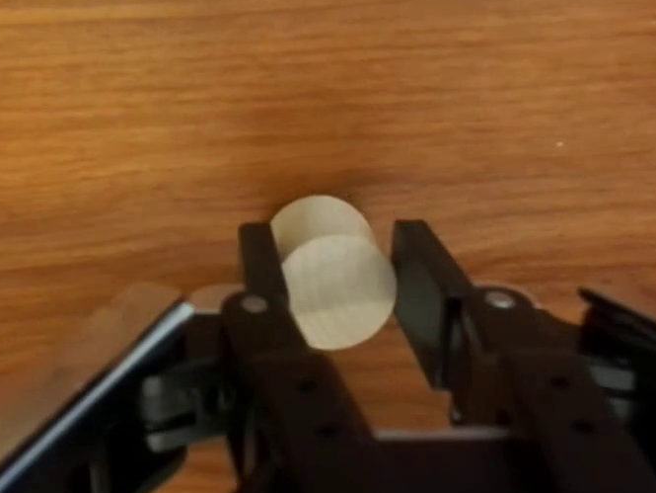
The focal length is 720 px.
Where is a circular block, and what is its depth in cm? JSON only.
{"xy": [339, 288], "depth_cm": 16.4}
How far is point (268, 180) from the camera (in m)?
0.199
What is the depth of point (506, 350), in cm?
10.7
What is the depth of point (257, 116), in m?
0.194
